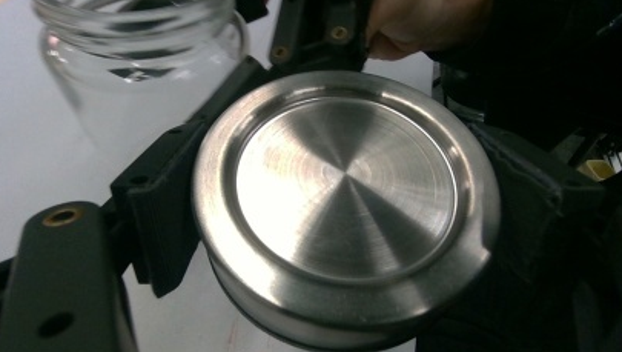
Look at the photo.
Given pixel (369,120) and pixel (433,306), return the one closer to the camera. pixel (433,306)
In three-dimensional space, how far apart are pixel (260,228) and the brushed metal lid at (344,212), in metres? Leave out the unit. 0.020
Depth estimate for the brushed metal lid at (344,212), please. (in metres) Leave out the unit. 0.078
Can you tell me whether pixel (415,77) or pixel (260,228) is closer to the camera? pixel (260,228)
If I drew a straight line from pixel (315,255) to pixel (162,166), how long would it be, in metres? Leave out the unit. 0.042
